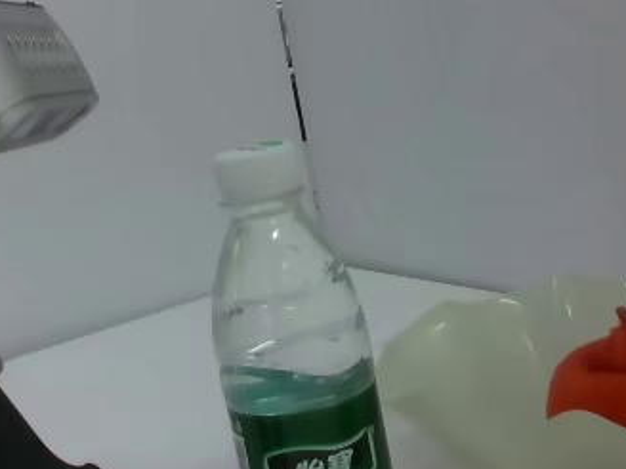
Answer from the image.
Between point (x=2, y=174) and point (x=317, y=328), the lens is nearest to point (x=317, y=328).
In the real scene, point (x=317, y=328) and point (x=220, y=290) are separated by 4.3 centimeters, point to point.
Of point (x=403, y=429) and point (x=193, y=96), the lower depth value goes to point (x=403, y=429).
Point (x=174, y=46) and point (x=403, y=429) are 45.2 centimeters apart.
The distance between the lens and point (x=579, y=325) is 61.7 centimeters.
